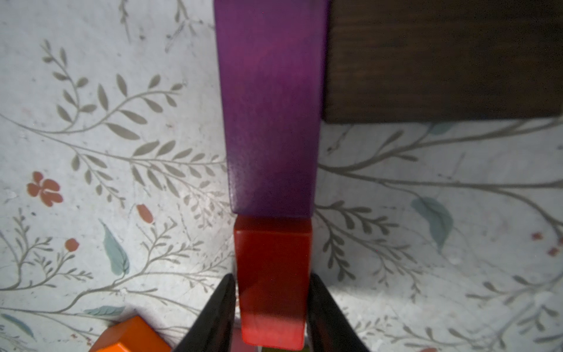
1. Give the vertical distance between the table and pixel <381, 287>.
0 cm
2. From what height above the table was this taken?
7 cm
